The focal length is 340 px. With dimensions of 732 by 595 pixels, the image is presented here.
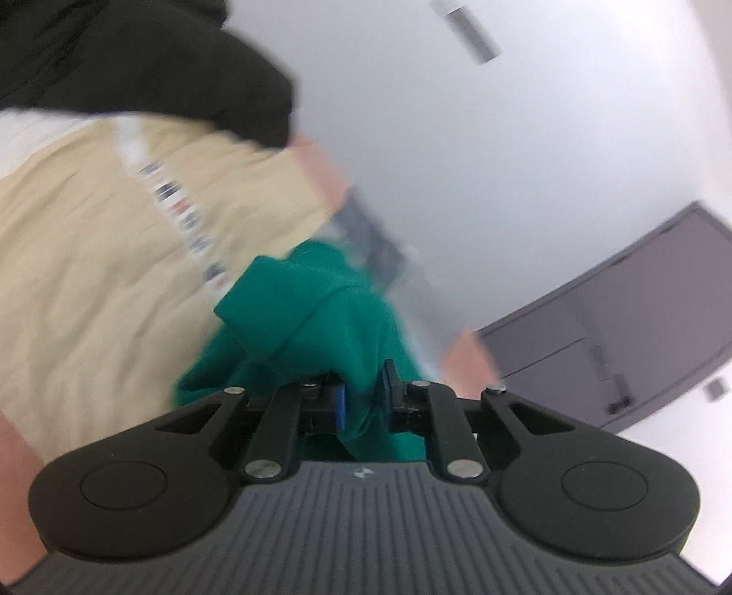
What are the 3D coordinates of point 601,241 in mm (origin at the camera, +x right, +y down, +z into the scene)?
(1373, -364, 1644)

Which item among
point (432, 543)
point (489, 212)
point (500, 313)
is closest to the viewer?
point (432, 543)

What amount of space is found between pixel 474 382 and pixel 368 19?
146.8 cm

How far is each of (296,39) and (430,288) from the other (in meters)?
1.350

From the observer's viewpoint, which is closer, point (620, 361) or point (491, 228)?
point (620, 361)

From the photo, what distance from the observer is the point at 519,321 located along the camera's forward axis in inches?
76.94

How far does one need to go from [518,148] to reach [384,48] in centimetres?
77.1

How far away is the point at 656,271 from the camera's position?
4.667 feet

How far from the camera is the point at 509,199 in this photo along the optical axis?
157.6 centimetres

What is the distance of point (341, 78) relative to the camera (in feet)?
4.270

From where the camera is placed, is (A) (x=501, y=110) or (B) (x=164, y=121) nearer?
(B) (x=164, y=121)

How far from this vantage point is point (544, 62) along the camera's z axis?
1.107 metres

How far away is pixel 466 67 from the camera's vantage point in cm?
119.7

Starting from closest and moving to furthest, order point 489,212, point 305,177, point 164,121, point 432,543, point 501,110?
1. point 432,543
2. point 164,121
3. point 305,177
4. point 501,110
5. point 489,212

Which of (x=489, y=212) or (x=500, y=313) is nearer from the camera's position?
(x=489, y=212)

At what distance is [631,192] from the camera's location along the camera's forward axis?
1413 millimetres

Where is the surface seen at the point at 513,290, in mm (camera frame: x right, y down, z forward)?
(880, -80, 1922)

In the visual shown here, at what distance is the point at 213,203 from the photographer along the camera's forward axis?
0.306 meters

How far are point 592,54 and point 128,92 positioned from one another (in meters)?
1.778

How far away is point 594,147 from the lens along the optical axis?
1312 millimetres

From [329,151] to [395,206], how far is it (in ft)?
1.406

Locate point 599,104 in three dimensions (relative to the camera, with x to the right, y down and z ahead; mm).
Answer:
(1128, -963, 1163)

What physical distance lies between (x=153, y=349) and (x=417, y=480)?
21.8 centimetres
